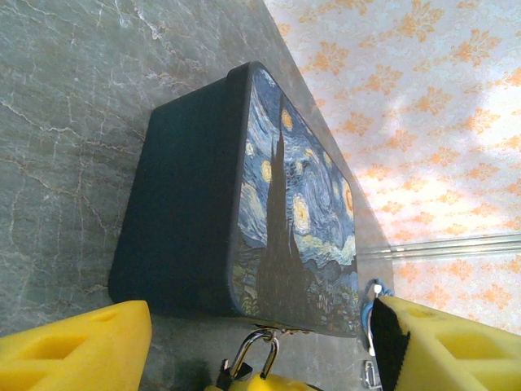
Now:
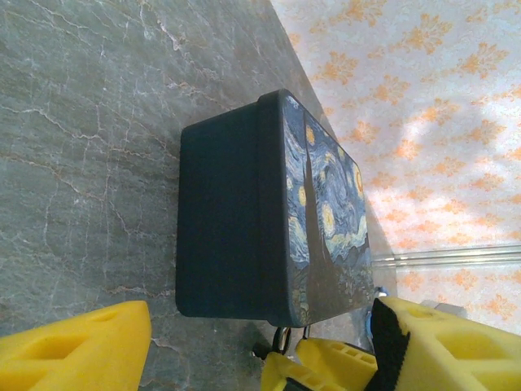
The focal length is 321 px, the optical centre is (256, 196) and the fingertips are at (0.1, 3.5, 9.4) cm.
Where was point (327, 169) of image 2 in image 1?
[306, 164]
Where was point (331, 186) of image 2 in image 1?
[310, 184]
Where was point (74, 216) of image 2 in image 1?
[44, 212]
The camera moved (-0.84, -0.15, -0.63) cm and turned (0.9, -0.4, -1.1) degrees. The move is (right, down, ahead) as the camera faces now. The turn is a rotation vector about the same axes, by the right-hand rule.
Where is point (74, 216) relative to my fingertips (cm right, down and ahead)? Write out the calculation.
In image 1: (44, 212)
Lens distortion: small
With the camera's turn undone = (44, 212) rotated by (-0.9, 0.4, 1.1) degrees = (47, 213)
Disparity in x = 47 - 74 = -27 px
Pixels from centre = 47 - 256 = -209 px
Depth = (focal length * move right - pixels from centre * move ahead) / disparity = (321 * (-0.84) - (-209) * (-0.63)) / (-27) = (-269.64 - 131.67) / (-27) = -401.31 / (-27) = 14.9 cm
Right of the camera = (x - centre x) * depth / focal length = (74 - 256) * 14.9 / 321 = -8.4 cm
Down from the camera = (y - centre y) * depth / focal length = (216 - 196) * 14.9 / 321 = 0.9 cm
From the fingertips = (right, down, depth) - fingertips = (-8.4, 0.9, 14.9) - (0.1, 3.5, 9.4) = (-8.5, -2.6, 5.5) cm
Between the fingers? no
